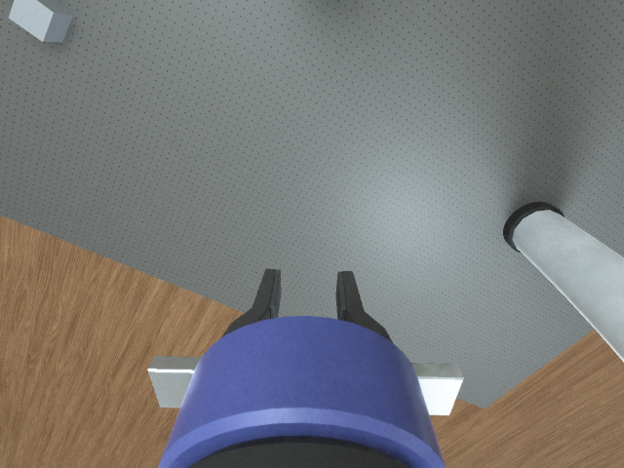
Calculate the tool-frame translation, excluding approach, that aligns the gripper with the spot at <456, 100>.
Right 7.7in, then up 1.3in.
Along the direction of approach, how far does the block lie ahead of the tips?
12.0in.
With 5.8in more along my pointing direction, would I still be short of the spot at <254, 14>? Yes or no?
Yes.
